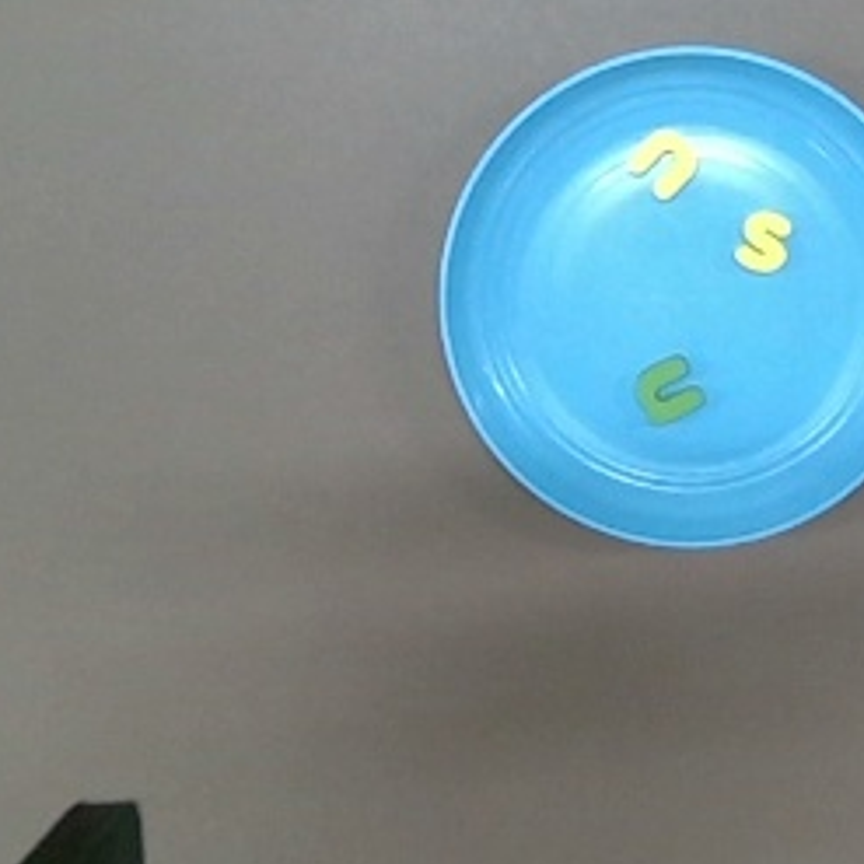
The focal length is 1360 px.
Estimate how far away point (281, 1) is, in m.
0.54
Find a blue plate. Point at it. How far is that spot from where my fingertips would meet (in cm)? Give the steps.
Where the fingertips would meet: pixel (548, 832), depth: about 16.4 cm
Blue plate: pixel (687, 295), depth: about 55.0 cm
Forward = object depth - fingertip depth = 55.0 - 16.4 = 38.6 cm
Right of the fingertips: about 3.2 cm
Down from the fingertips: about -7.2 cm
Distance = sqrt(forward^2 + right^2 + down^2) = sqrt(38.6^2 + 3.2^2 + (-7.2)^2) = 39.4 cm
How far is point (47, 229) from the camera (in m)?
0.55
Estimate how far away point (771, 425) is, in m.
0.56
